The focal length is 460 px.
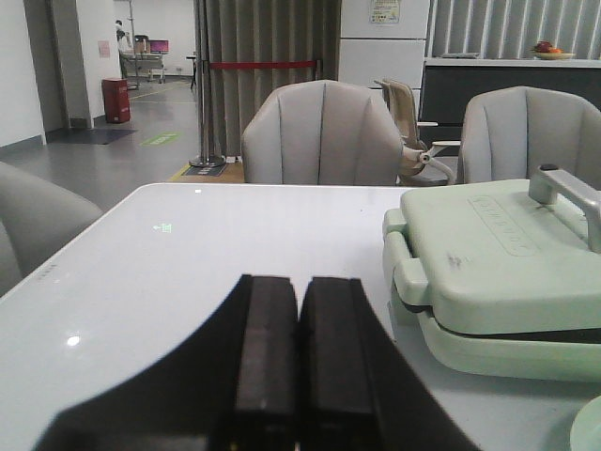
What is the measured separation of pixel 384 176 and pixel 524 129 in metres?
0.427

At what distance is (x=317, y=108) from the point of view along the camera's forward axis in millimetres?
1476

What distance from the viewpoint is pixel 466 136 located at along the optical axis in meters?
1.280

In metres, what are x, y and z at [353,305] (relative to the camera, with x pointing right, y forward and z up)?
(0.011, 0.100, -0.022)

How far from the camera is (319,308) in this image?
0.319ft

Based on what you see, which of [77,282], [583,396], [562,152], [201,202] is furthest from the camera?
[562,152]

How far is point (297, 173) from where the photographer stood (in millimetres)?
1489

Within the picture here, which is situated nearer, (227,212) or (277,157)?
(227,212)

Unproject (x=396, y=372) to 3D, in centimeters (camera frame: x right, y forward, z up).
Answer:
(1.6, 7.9, -2.9)

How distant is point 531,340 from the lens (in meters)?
0.350

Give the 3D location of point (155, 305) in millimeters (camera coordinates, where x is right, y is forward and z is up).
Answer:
(-159, 504, -110)

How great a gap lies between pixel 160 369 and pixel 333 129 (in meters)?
1.422

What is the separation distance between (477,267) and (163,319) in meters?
0.311

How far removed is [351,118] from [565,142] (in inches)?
24.15

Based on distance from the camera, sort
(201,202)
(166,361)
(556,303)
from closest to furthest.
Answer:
(166,361) → (556,303) → (201,202)

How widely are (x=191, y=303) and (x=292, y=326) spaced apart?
44.1 centimetres

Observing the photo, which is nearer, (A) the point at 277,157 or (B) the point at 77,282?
(B) the point at 77,282

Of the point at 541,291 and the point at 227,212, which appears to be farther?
the point at 227,212

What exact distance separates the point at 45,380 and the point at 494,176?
1.240 meters

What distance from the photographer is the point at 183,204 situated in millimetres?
824

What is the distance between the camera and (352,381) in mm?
76

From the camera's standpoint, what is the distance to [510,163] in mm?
1346

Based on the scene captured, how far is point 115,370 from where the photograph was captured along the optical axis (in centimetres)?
40.4
